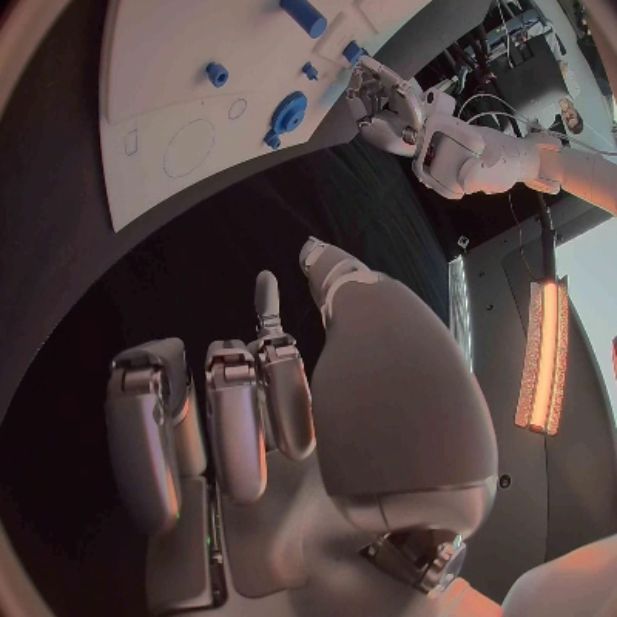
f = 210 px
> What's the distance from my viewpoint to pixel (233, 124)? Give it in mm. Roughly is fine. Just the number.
201
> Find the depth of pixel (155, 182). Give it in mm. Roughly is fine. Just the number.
168
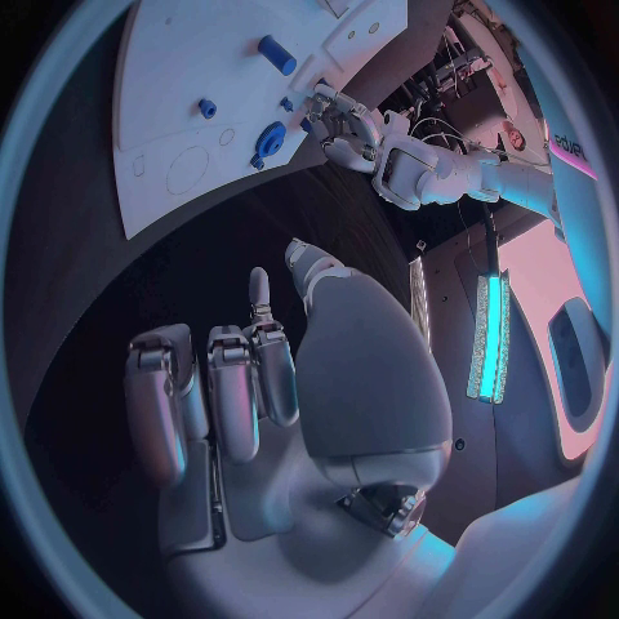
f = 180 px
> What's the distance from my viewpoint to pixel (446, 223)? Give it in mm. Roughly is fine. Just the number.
2173
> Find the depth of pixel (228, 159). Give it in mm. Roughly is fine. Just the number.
215
